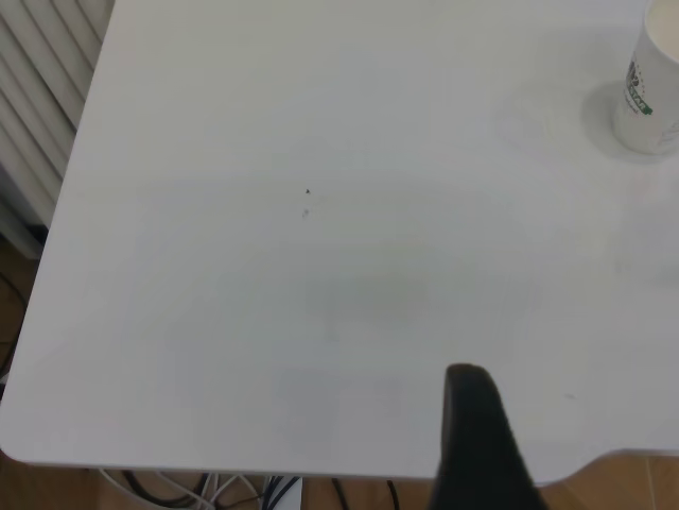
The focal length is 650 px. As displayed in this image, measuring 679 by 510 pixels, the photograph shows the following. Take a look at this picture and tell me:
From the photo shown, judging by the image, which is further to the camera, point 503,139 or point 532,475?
point 503,139

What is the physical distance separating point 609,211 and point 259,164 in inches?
11.74

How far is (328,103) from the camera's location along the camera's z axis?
0.602 metres

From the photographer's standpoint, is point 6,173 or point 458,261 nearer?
point 458,261

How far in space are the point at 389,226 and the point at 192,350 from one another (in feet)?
0.612

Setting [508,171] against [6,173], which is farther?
[6,173]

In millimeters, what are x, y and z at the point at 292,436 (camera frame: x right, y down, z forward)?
(-39, 124, 467)

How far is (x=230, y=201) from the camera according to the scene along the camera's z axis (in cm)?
55.8

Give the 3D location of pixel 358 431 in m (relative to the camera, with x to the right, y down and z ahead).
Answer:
(0.008, 0.121, 0.466)

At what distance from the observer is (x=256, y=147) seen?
22.95 inches

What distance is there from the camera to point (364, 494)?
3.633 feet

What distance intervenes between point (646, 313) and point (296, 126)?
331mm

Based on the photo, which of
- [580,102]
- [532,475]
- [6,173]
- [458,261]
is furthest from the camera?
[6,173]

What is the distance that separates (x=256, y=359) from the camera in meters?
0.494

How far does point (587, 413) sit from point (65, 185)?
46.5 centimetres

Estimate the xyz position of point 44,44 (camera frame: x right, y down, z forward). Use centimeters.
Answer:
(-34.8, -25.2, 75.6)

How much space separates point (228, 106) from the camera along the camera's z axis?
1.985ft

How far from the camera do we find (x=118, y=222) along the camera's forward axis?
554 millimetres

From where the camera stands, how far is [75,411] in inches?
19.01

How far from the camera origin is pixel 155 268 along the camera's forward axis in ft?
1.747

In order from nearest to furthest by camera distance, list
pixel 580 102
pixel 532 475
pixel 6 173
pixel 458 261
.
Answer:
pixel 532 475, pixel 458 261, pixel 580 102, pixel 6 173

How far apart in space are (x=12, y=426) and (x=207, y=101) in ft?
1.053

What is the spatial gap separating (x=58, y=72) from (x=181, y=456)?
0.546 m
